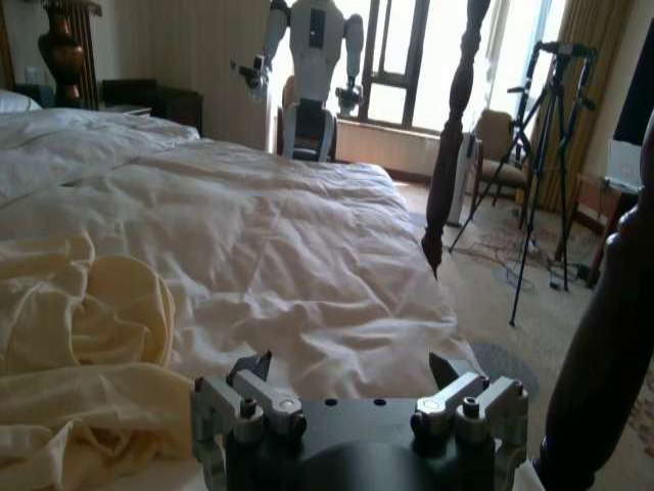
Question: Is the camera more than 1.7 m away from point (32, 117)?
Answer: no

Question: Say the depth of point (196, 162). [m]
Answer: Point (196, 162) sits about 1.32 m away.

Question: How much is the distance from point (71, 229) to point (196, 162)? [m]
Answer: Roughly 0.63 m.

